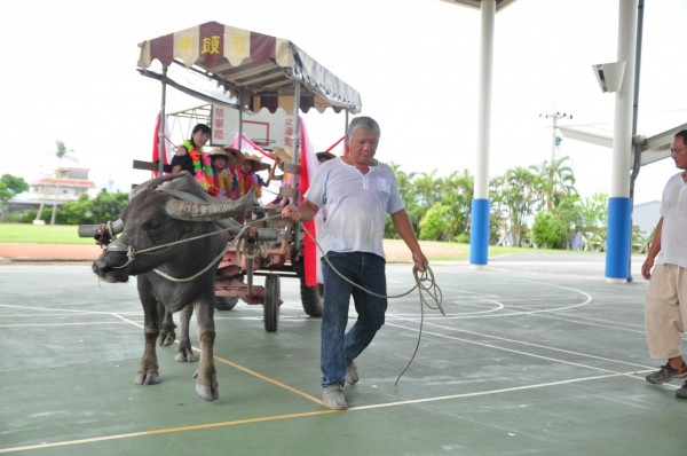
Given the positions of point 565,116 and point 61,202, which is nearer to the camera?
point 565,116

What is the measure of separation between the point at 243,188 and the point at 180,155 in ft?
3.56

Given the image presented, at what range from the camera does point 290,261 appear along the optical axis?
7988 millimetres

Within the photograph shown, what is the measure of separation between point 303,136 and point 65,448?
4.95 m

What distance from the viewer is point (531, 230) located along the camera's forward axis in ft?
156

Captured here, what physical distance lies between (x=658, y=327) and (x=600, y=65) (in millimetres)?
13325

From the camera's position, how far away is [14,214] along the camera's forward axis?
5969 centimetres

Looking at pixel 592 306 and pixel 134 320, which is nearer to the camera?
pixel 134 320

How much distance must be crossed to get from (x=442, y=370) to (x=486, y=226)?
16.0m

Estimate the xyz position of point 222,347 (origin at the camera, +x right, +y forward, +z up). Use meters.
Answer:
(-1.22, 6.77, -1.21)

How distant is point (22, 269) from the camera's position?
613 inches

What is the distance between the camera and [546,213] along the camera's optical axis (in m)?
47.3

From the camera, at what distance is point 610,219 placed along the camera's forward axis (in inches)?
715

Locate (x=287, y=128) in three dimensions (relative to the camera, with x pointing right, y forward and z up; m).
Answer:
(-1.02, 12.26, 1.81)

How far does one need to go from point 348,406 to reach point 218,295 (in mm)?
3117

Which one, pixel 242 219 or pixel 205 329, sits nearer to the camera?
pixel 205 329

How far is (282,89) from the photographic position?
387 inches

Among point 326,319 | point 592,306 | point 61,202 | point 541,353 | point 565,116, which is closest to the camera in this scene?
point 326,319

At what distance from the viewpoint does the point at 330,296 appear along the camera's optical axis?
4742 millimetres

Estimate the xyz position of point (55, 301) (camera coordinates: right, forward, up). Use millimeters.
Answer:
(-4286, 9969, -1099)

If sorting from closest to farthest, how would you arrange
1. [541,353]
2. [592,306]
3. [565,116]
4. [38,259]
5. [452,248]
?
[541,353], [592,306], [38,259], [452,248], [565,116]

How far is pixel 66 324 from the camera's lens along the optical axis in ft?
25.8

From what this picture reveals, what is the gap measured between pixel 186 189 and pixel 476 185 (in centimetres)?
1726
